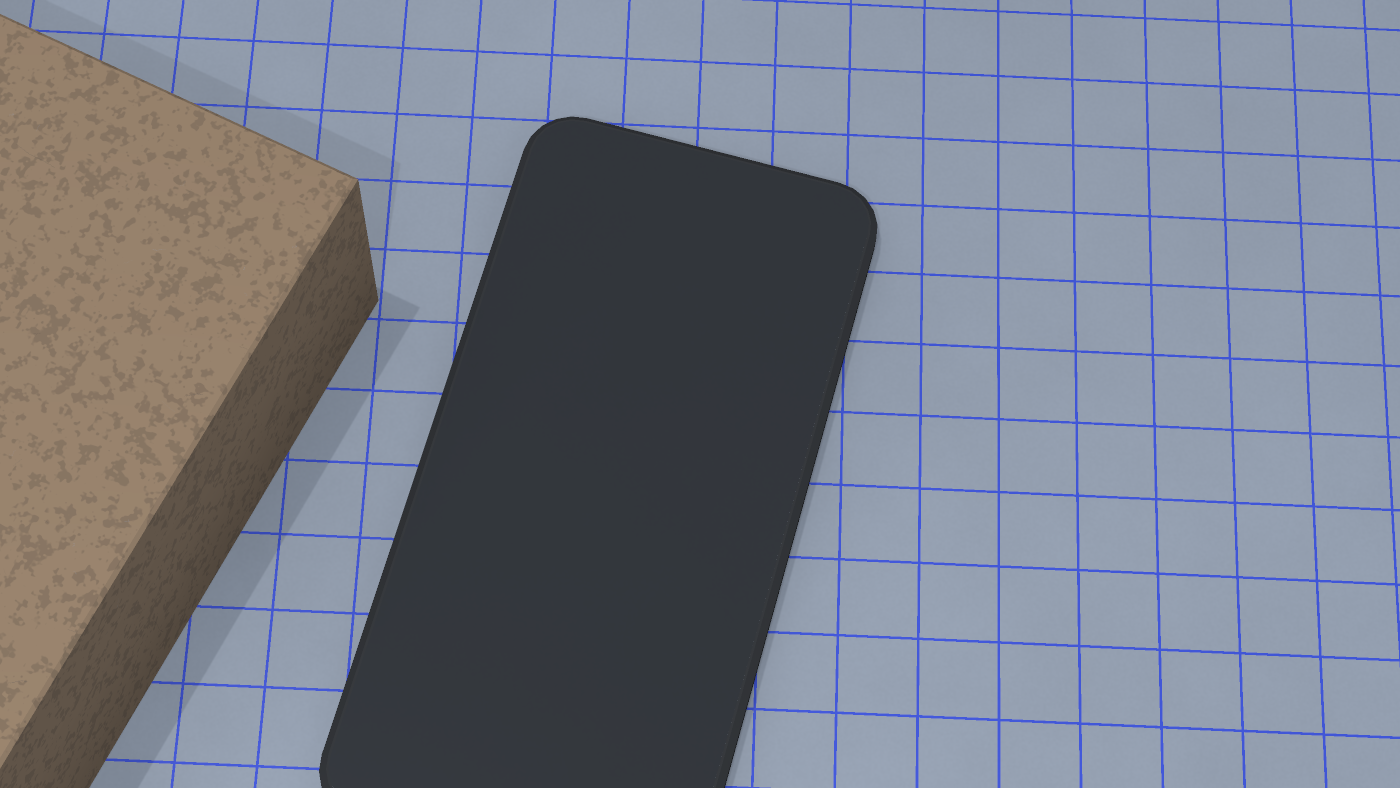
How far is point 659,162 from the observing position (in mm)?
641

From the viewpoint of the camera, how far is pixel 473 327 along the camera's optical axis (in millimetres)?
625

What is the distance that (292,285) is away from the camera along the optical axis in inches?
22.59

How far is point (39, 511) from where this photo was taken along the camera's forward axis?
0.55 m

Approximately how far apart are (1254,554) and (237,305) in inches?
8.39

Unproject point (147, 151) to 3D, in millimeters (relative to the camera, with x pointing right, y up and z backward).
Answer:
(-107, 47, -583)

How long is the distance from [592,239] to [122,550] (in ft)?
0.43

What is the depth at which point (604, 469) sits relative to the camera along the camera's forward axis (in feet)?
2.01

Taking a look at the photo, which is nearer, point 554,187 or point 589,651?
point 589,651

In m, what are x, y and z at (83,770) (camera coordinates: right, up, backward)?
(-0.119, -0.073, -0.583)

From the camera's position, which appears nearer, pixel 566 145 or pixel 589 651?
pixel 589 651

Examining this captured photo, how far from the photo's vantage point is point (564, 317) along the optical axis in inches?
24.66

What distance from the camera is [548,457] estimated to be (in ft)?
2.02

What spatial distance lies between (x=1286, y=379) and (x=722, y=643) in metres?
0.14

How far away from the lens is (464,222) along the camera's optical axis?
644 millimetres

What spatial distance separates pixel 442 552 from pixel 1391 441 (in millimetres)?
199

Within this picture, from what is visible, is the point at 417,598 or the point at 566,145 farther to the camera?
the point at 566,145

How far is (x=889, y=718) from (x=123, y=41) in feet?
0.73

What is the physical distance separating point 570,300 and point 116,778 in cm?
13.4

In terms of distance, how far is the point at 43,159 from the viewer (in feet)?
1.91

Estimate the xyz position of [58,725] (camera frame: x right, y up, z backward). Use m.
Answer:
(-0.119, -0.061, -0.556)
